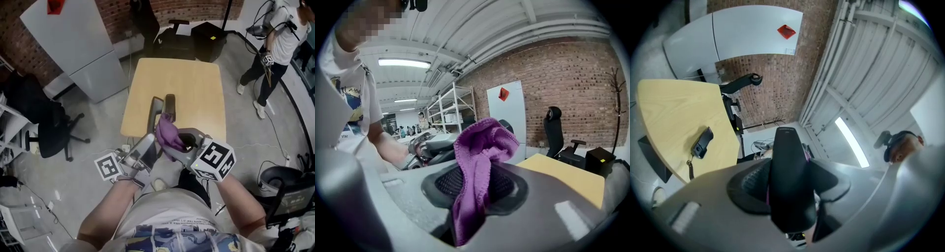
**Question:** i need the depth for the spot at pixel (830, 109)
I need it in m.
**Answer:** 1.93 metres

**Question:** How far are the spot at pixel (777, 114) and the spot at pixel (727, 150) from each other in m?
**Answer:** 2.05 metres

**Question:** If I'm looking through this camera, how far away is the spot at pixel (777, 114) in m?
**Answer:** 2.39 metres

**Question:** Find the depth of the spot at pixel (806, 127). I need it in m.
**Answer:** 3.01 metres

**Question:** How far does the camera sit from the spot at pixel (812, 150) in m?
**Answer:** 2.75 metres

